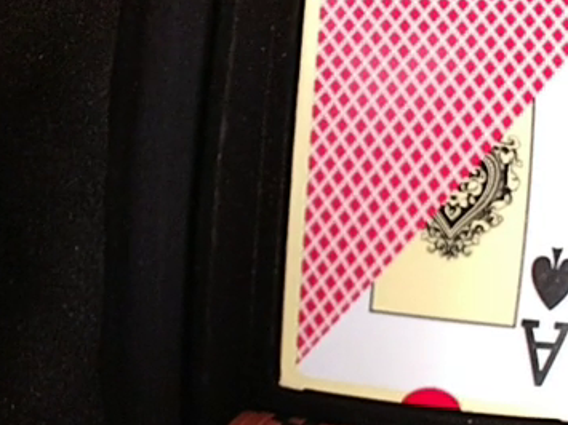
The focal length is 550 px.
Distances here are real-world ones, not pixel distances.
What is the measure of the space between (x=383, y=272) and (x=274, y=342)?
2.8 cm

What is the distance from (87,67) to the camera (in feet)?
0.33

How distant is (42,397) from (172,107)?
2.45 inches

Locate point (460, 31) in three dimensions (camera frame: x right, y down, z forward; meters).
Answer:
(0.033, -0.036, 0.099)

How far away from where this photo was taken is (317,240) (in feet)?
0.36

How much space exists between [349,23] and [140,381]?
84 mm

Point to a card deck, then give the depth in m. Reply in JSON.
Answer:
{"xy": [450, 186], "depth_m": 0.100}

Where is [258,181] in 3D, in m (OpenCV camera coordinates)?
(-0.005, -0.006, 0.112)

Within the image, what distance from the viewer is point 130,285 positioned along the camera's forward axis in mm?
106

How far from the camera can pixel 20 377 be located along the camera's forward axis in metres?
0.09

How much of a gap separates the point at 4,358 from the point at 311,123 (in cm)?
7.5

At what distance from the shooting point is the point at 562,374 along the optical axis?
0.09 metres

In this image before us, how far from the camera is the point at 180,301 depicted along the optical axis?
105mm

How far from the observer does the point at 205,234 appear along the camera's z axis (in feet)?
0.34

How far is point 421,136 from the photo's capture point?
0.335 ft
